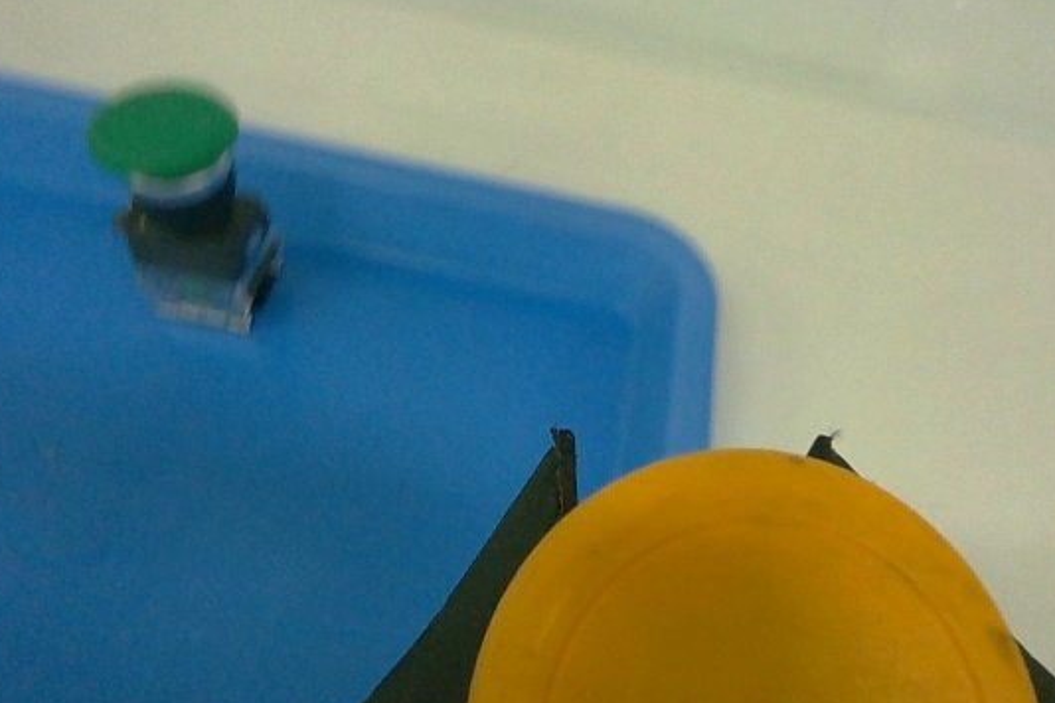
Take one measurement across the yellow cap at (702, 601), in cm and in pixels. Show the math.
Physical size: about 4.0 cm
Edge pixels: (502, 601), (990, 601)
Apparent size = 990 - 502 = 488 px
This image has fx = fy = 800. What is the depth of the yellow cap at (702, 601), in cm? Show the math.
Depth = focal length * physical size / apparent size = 800 * 4.0 / 488 = 6.6 cm
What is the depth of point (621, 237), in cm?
28.8
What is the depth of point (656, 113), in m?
0.396
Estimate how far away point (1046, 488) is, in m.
0.293
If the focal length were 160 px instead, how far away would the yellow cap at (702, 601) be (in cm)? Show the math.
Depth = focal length * physical size / apparent size = 160 * 4.0 / 488 = 1.3 cm
